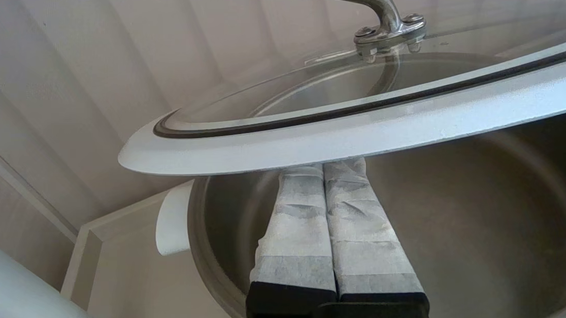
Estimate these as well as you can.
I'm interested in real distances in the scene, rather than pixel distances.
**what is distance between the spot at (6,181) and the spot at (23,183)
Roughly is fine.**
2 centimeters

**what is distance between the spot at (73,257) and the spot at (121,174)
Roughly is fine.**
12 centimeters

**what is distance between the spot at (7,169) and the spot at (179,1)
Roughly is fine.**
29 centimeters

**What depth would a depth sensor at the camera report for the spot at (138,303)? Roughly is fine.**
37 centimeters

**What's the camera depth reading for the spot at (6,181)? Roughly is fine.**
41 centimeters

